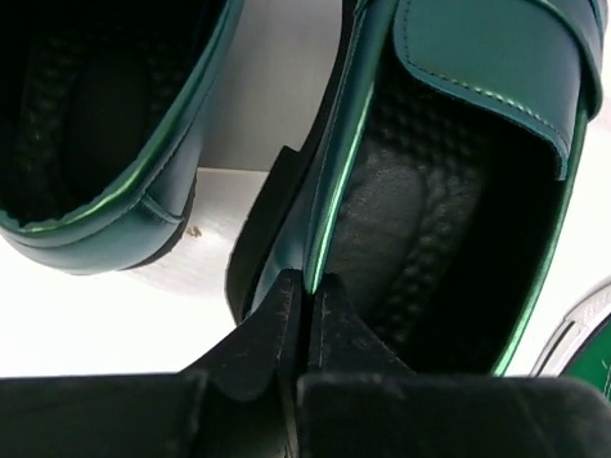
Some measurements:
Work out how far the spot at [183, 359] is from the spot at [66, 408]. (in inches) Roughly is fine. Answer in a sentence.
The spot at [183, 359] and the spot at [66, 408] are 12 inches apart.
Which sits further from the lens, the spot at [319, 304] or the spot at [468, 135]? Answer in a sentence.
For the spot at [468, 135] versus the spot at [319, 304], the deeper object is the spot at [468, 135].
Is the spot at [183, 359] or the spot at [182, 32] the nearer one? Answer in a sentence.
Of the spot at [183, 359] and the spot at [182, 32], the one in front from the camera's view is the spot at [182, 32].
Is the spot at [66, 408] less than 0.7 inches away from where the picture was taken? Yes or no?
no
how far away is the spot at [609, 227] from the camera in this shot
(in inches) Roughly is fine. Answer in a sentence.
Relative to the camera, the spot at [609, 227] sits at a depth of 14 inches.
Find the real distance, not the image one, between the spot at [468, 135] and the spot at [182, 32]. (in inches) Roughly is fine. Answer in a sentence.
The actual distance between the spot at [468, 135] and the spot at [182, 32] is close to 5 inches.
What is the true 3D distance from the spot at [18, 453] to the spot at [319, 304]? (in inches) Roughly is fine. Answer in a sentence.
Taking depth into account, the spot at [18, 453] and the spot at [319, 304] are 3 inches apart.
